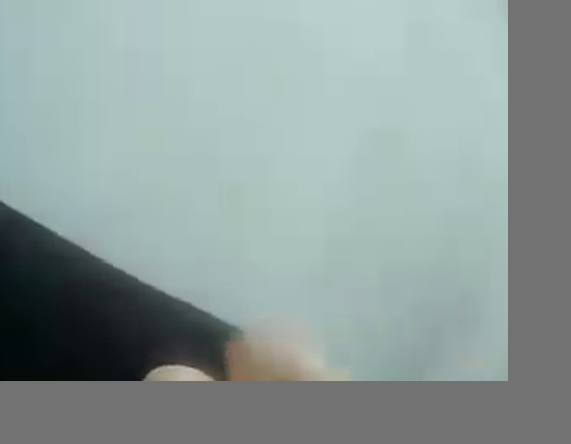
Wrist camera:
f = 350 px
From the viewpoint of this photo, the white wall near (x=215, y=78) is 423 mm away.
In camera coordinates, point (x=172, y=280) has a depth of 451 mm.
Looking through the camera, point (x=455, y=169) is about 708 mm away.
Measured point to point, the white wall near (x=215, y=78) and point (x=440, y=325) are 873 mm apart.
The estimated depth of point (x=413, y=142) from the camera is 619 mm.
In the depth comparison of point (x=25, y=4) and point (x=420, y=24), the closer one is point (x=25, y=4).
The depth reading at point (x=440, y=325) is 851 mm.
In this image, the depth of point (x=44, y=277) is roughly 244 mm.
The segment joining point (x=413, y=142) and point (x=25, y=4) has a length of 638 mm.
